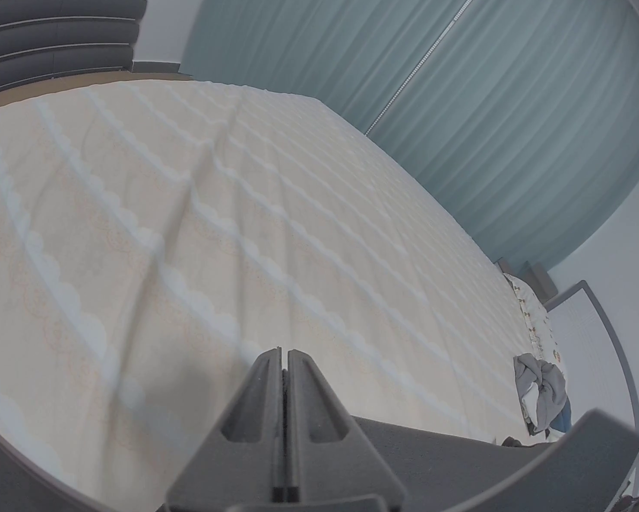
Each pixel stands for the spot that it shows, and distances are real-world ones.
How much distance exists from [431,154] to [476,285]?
0.934 metres

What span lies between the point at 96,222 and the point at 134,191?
5.1 cm

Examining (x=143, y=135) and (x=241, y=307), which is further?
(x=143, y=135)

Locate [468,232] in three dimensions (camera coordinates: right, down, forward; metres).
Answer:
(1.041, -0.147, 1.435)

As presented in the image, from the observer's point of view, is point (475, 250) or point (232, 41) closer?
point (475, 250)

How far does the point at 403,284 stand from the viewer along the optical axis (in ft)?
1.146

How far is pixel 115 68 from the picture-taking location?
831mm

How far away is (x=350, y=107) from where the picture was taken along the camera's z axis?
1219 millimetres

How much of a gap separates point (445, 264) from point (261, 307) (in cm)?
52.3

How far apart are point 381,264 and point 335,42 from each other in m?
1.460

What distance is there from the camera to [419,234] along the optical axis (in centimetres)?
54.7

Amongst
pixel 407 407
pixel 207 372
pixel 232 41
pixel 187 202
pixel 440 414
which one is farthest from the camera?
pixel 232 41

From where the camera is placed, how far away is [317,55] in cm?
108.9

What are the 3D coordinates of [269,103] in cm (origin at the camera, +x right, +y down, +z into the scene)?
(-12.8, -42.9, 53.7)

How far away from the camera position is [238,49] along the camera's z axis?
1.155 m

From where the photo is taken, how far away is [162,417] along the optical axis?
95mm

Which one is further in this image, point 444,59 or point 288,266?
point 444,59

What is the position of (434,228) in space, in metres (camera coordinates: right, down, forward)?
(0.372, -0.083, 0.693)

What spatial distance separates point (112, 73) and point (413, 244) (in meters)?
2.025

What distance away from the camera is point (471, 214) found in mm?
1362

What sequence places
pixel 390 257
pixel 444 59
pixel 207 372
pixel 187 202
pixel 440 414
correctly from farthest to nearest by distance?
1. pixel 444 59
2. pixel 390 257
3. pixel 440 414
4. pixel 187 202
5. pixel 207 372

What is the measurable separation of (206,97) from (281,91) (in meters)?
1.211

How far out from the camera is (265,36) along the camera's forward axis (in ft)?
3.518
